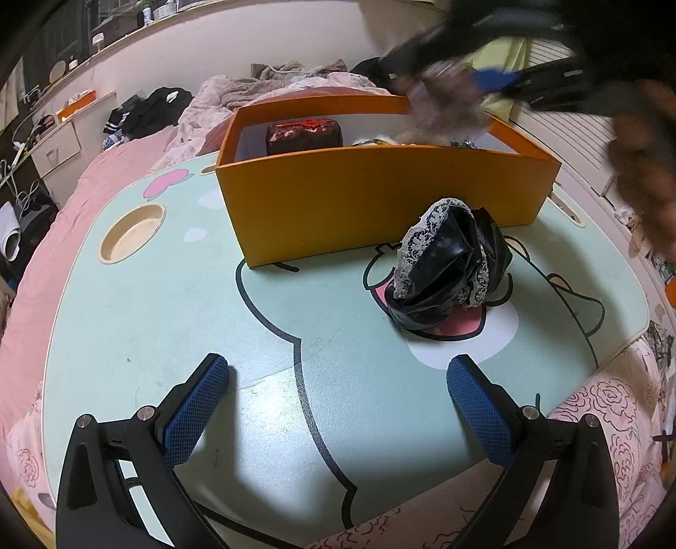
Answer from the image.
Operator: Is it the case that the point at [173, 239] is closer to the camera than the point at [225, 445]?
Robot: No
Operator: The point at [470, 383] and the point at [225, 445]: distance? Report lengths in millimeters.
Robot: 117 mm
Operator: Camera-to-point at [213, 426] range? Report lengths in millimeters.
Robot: 108 mm
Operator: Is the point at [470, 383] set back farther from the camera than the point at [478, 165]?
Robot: No
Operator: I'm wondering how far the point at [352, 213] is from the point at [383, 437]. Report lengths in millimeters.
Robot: 123 mm
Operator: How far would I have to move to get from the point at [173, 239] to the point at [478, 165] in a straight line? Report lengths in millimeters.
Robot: 233 mm
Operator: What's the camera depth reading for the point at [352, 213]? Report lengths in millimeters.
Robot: 150 mm
